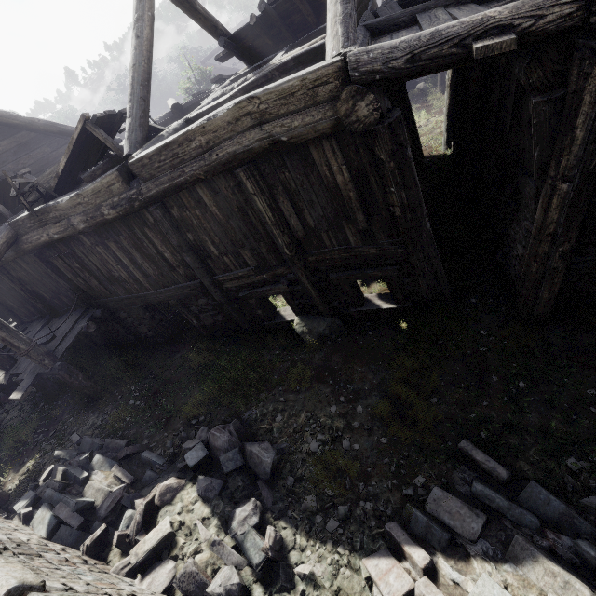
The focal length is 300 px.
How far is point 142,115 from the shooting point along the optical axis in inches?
248

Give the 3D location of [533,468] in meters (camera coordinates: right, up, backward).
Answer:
(3.38, -2.46, -4.29)

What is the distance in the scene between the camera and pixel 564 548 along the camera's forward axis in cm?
338

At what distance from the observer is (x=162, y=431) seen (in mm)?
7254

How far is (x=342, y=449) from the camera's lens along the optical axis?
5.31 meters

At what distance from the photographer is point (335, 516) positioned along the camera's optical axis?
463cm

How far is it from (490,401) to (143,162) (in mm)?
7553

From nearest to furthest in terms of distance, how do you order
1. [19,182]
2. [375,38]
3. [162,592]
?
[162,592] → [375,38] → [19,182]

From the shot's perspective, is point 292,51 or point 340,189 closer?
point 340,189

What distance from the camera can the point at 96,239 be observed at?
747 centimetres

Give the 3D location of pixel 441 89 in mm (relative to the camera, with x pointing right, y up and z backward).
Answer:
(9106, 13172, -18859)

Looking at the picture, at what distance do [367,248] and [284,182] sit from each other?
1.98 m

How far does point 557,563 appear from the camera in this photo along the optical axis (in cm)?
322

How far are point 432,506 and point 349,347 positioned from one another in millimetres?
3239

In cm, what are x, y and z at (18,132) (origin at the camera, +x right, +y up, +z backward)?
(-1145, 676, -1220)

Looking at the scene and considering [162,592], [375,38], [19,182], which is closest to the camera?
[162,592]

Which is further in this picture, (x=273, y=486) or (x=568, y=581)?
(x=273, y=486)

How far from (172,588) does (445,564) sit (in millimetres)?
3762

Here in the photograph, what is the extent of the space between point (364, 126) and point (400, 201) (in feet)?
4.34

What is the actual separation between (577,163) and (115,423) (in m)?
10.9

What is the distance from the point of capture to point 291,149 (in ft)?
15.9

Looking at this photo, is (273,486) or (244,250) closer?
(273,486)

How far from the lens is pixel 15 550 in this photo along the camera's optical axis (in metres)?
4.02
